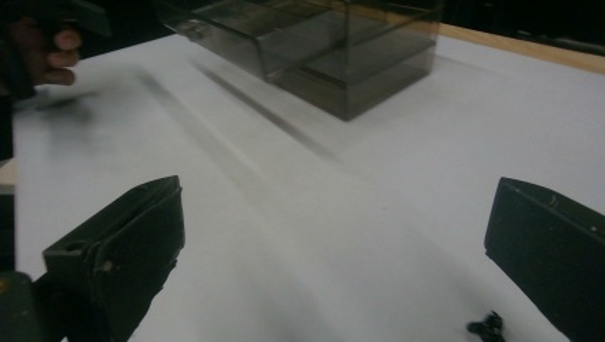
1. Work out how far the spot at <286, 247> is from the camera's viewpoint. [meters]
About 0.195 meters.
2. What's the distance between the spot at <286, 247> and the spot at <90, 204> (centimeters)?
~16.3 centimeters
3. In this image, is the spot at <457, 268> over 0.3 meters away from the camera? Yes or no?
no
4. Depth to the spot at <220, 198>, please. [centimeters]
Approximately 23.2 centimeters.
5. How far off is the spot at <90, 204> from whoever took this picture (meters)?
Its depth is about 0.240 meters.
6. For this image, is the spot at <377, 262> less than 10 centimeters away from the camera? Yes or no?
no
